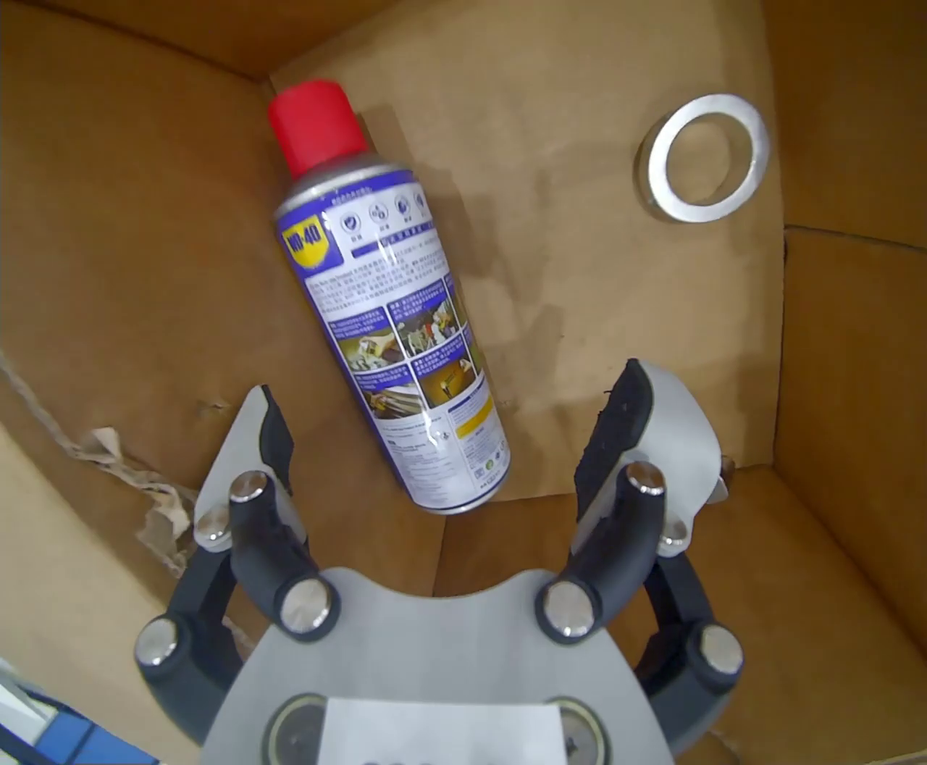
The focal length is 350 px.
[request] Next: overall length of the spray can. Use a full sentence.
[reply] At full length, the spray can measures close to 7.7 in.
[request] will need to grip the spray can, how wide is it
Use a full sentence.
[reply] The spray can is approximately 2.4 in in width.
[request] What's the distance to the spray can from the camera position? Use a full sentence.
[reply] Judging by eye, the spray can is 5.4 in from the camera.
